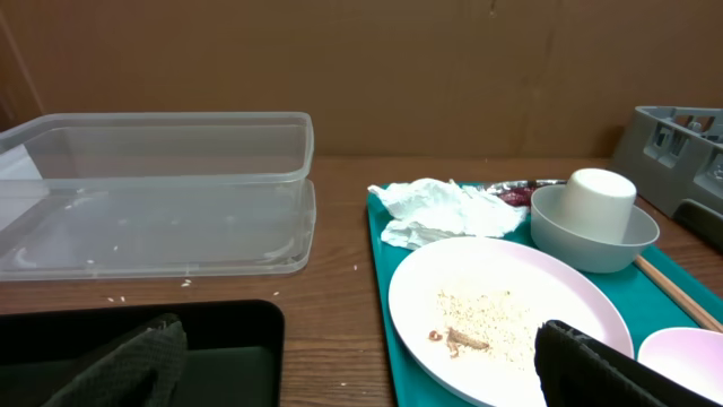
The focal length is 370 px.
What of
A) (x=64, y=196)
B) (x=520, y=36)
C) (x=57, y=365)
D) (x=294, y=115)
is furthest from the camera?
(x=520, y=36)

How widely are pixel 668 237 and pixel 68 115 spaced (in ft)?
2.377

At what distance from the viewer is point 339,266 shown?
14.58 inches

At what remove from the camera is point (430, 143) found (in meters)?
0.622

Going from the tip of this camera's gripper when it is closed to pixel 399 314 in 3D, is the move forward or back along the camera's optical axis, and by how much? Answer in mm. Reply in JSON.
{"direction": "forward", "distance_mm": 197}

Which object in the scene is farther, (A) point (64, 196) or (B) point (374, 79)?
(B) point (374, 79)

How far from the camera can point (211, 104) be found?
1.895ft

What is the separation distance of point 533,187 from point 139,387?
50.0cm

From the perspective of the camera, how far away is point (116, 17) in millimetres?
505

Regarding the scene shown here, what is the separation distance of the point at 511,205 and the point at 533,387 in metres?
0.243

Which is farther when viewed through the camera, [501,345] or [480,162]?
[480,162]

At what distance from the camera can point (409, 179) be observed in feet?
1.789

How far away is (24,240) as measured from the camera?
363 millimetres

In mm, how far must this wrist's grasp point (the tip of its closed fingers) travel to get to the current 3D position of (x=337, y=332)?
216

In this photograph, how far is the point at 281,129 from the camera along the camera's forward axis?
1.528ft

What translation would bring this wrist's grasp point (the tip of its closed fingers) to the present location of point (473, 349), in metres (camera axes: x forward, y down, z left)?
(0.179, 0.075, -0.084)

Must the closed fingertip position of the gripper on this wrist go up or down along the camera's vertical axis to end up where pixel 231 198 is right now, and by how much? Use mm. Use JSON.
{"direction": "up", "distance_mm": 39}

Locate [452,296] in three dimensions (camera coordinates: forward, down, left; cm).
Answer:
(32.0, 8.0, -7.8)

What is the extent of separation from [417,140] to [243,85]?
0.291 metres

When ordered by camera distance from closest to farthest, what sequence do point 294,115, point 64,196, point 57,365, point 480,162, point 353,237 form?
point 57,365 → point 64,196 → point 353,237 → point 294,115 → point 480,162

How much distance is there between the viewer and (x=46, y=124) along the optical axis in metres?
0.415

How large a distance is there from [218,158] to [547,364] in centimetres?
47.0

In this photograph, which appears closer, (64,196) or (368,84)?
(64,196)

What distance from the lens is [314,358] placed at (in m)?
0.276

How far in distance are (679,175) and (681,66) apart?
24.3 centimetres

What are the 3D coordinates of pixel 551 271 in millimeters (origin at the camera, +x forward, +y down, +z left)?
(345, 64, -179)

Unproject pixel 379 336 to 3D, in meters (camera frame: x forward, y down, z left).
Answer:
(0.297, 0.106, -0.013)
